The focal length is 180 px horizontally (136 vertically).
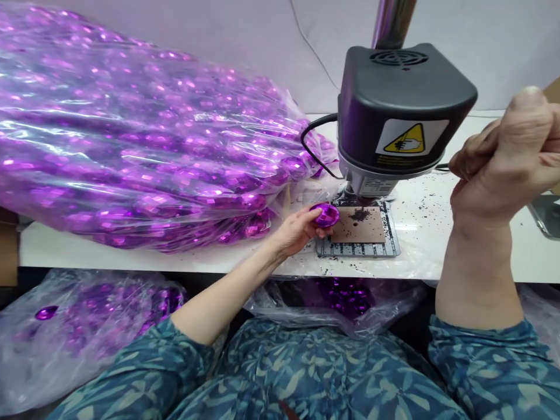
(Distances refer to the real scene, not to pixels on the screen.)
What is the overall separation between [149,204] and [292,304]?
40.5cm

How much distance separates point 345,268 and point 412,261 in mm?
140

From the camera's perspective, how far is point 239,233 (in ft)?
1.384

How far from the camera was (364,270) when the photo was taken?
13.69 inches

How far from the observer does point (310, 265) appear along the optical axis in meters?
0.382

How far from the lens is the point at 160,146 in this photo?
16.19 inches

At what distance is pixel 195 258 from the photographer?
0.472 meters

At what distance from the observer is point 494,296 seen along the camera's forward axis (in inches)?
5.86

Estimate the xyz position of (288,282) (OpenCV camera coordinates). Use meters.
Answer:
(0.028, 0.267, 0.514)

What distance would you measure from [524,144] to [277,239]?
11.40 inches

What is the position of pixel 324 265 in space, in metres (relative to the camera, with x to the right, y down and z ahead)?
(0.095, 0.154, 0.376)

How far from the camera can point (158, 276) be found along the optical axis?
38.66 inches

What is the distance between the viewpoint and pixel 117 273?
3.406ft

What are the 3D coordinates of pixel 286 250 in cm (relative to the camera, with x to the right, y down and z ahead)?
(1.4, 9.0, 31.4)

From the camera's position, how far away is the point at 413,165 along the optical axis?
126 millimetres
